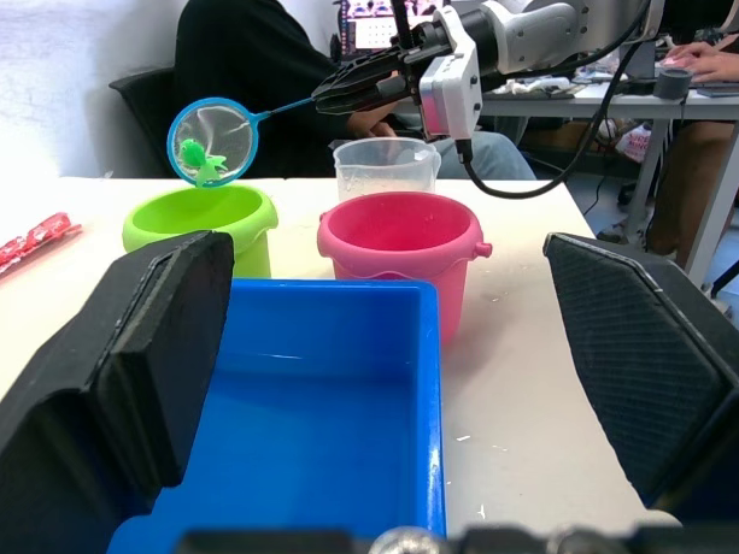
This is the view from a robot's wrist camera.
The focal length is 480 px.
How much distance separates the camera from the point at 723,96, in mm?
974 mm
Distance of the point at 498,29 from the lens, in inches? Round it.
12 in
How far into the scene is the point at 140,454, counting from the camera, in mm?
63 mm
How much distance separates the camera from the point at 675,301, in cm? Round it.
7 cm
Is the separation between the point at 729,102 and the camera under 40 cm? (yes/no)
No
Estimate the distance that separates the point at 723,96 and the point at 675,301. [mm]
1202 mm
